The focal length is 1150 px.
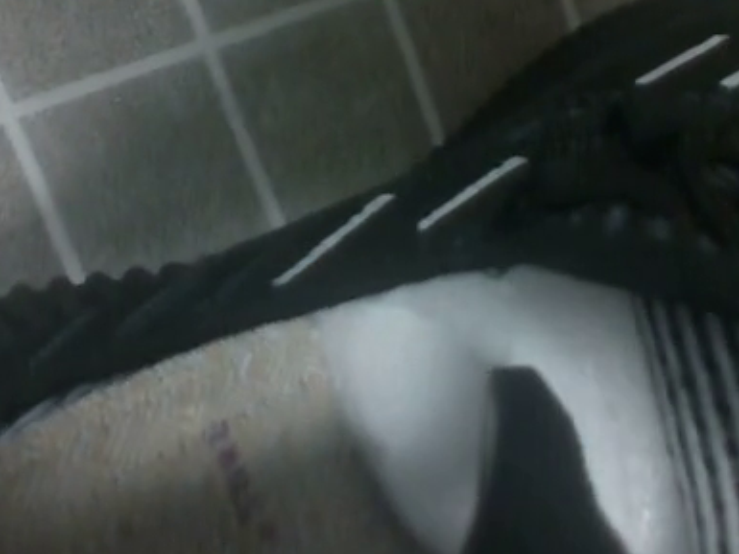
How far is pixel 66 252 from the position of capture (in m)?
0.20

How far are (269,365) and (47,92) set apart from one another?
0.06 meters

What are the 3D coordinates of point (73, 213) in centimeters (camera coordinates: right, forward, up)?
(-5.3, 20.5, 1.1)

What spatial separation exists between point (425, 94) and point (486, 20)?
0.071 feet

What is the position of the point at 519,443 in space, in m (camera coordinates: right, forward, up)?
(0.013, 0.098, -0.014)

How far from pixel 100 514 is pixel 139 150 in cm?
6.6

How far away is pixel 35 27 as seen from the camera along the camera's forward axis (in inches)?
7.93

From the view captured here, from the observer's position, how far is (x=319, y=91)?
0.22m

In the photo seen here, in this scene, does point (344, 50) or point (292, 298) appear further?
point (344, 50)

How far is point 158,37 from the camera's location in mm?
211

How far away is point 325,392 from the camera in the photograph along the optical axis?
8.02 inches

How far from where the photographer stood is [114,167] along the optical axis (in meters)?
0.21

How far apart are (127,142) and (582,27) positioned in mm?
98

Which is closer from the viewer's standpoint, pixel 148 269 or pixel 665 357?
pixel 665 357

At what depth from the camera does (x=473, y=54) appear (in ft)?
0.78

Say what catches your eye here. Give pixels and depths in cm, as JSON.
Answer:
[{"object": "shoe", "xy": [292, 393], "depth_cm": 20.1}]

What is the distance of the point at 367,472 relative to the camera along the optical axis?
8.11 inches
